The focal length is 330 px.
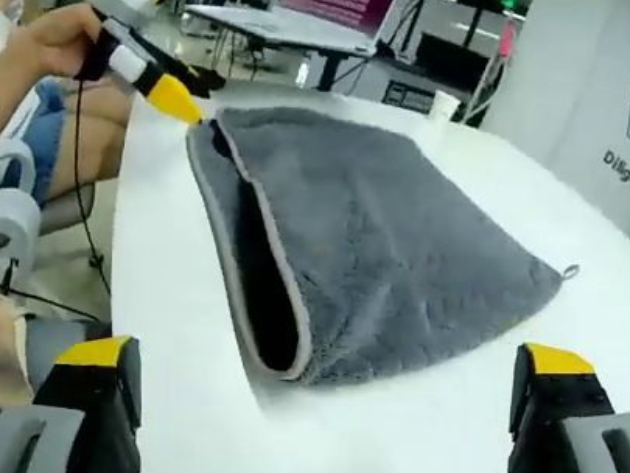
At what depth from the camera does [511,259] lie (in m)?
0.33

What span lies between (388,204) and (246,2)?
4555mm

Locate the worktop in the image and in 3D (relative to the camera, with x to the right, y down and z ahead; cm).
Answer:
(423,462), at (5.7, 12.5, 14.0)

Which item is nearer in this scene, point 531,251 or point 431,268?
point 431,268

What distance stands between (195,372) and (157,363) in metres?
0.02

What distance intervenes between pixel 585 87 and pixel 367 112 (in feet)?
7.93

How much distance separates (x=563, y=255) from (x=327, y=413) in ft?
1.45

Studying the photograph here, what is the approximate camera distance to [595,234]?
1.798 feet

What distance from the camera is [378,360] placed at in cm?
17.9

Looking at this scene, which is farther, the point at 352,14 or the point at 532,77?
the point at 532,77

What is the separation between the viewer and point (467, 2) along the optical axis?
2854 mm

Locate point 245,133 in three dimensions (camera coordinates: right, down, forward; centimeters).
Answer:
(-7.1, -10.4, 31.6)

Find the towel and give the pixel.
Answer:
[369, 238]

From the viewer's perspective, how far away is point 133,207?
0.752ft

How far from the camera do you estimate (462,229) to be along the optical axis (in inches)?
13.62

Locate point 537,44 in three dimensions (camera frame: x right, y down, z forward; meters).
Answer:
(1.831, -1.493, 1.866)

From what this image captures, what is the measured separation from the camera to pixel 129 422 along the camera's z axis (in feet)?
0.24

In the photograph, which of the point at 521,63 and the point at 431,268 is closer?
the point at 431,268

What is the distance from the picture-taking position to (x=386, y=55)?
2.34 metres
